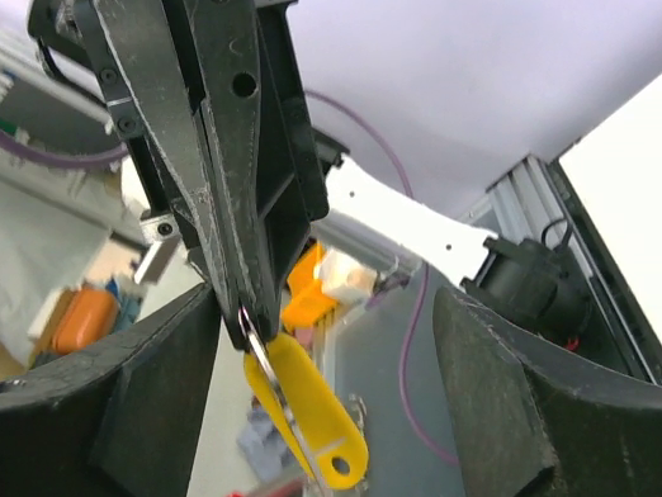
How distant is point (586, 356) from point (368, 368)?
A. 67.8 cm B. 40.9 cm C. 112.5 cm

B. 40.9 cm

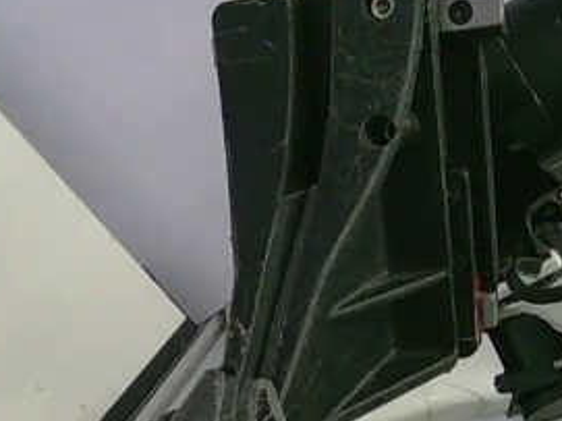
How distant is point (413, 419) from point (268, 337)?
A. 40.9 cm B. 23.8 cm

A. 40.9 cm

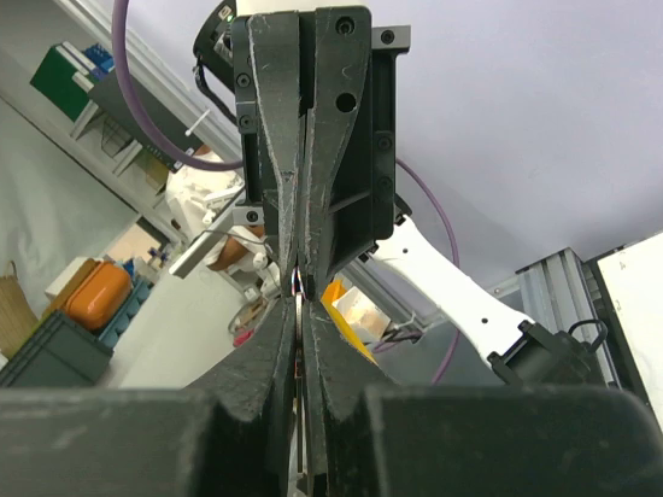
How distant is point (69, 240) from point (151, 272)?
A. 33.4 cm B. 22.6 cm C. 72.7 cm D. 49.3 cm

D. 49.3 cm

